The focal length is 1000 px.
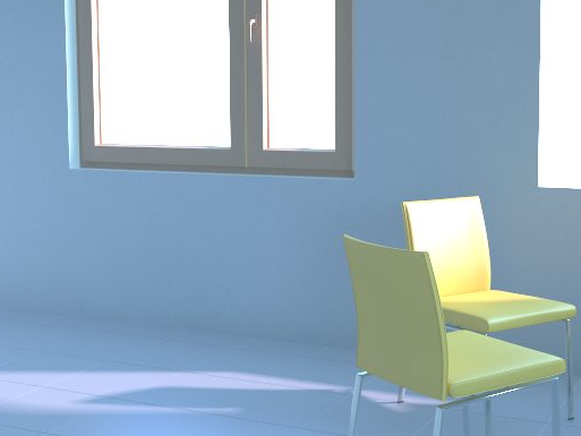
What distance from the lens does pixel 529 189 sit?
378 cm

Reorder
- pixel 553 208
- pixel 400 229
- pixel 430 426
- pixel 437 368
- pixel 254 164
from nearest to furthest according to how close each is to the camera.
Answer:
pixel 437 368 → pixel 430 426 → pixel 553 208 → pixel 400 229 → pixel 254 164

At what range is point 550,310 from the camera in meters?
3.20

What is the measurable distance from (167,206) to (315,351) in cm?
97

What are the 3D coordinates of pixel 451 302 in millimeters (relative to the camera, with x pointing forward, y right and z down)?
(3329, 533, 281)

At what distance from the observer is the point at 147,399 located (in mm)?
3571

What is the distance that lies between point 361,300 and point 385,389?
3.57 ft

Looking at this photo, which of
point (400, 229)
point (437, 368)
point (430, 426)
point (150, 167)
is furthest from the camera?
point (150, 167)

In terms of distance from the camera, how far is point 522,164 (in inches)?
149

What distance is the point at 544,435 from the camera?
3155 mm

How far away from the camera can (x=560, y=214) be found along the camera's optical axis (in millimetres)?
3743

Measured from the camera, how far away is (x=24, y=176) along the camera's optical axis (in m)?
4.93

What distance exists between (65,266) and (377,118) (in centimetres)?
178

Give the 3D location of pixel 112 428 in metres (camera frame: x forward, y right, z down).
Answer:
(3.27, -0.57, 0.68)

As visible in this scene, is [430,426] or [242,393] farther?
[242,393]

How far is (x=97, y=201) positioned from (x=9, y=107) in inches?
26.8

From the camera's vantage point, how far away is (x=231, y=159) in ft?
14.5

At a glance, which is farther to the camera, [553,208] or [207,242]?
[207,242]

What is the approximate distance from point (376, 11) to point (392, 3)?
0.24 ft

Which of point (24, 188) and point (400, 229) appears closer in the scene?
point (400, 229)

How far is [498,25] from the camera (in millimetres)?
3764

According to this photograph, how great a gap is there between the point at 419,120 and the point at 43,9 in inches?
76.9

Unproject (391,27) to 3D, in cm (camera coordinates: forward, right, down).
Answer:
(396, 40, -76)
